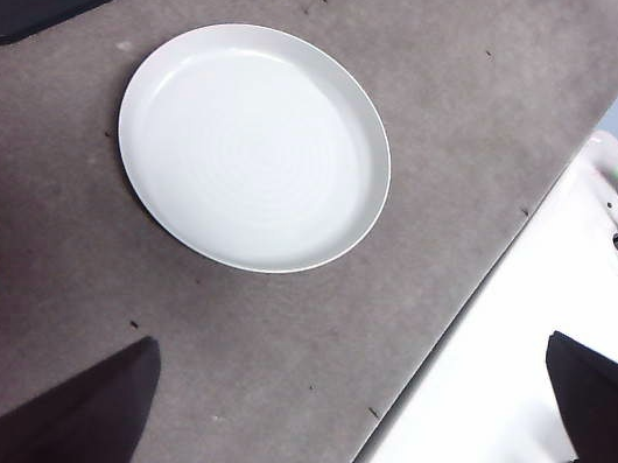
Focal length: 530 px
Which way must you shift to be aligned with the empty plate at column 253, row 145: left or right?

left

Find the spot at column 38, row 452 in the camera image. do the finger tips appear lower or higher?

higher

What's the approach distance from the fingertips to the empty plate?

26.6 cm

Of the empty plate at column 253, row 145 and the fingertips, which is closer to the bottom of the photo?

the fingertips

